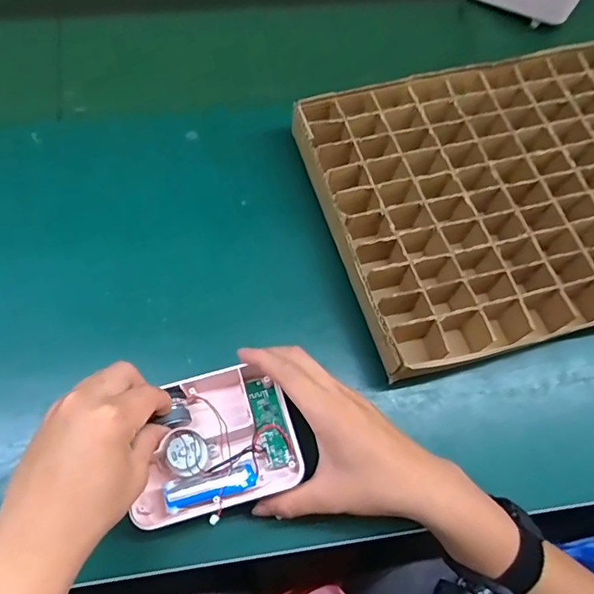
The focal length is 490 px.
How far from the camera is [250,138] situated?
517 millimetres

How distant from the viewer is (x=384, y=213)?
45.0 cm

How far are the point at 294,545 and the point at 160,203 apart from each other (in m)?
0.359

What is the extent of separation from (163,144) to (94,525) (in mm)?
390

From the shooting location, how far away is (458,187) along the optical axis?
481mm

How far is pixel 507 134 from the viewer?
515mm

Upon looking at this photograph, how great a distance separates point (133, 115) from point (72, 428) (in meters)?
0.374

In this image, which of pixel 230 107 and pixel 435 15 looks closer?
pixel 230 107

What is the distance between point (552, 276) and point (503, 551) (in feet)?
0.767

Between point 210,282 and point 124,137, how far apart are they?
182mm

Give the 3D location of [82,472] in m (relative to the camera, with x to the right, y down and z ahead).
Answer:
(-0.120, 0.098, 0.260)

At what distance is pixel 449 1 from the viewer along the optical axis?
0.671 meters

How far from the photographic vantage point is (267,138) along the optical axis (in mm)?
516

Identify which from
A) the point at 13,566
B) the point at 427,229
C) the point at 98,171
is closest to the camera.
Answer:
the point at 13,566

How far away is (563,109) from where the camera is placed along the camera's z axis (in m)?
0.538

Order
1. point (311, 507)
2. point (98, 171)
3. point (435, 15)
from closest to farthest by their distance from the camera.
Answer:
point (311, 507) → point (98, 171) → point (435, 15)

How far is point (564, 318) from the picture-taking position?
447 millimetres

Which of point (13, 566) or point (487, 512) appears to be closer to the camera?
point (13, 566)

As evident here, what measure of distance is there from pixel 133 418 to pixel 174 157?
1.060 feet

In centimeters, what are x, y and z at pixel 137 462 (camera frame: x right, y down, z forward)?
(-10.2, 10.6, 30.0)

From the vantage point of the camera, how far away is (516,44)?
698 mm

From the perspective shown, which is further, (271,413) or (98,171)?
(98,171)

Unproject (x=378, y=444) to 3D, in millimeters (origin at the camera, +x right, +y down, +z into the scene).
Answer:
(55, 101, 335)
